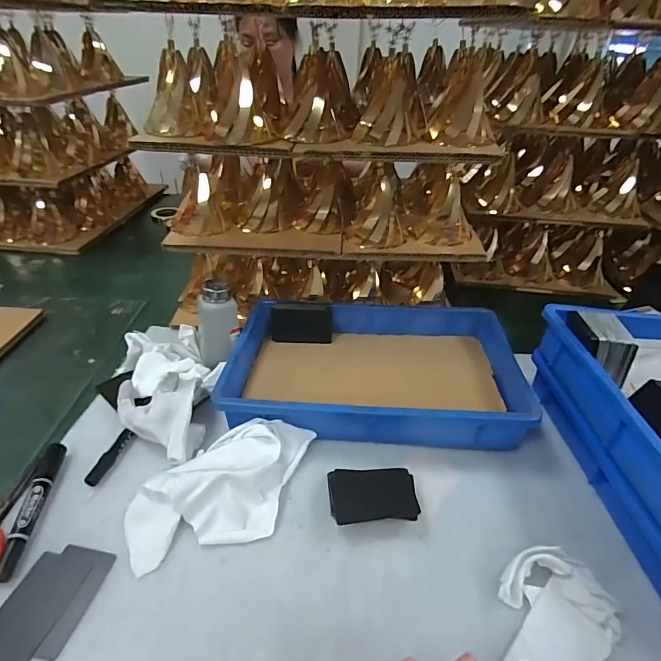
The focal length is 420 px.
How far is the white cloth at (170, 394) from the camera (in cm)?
56.0
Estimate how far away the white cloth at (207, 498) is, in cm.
45.2
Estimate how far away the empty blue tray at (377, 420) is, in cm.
59.5
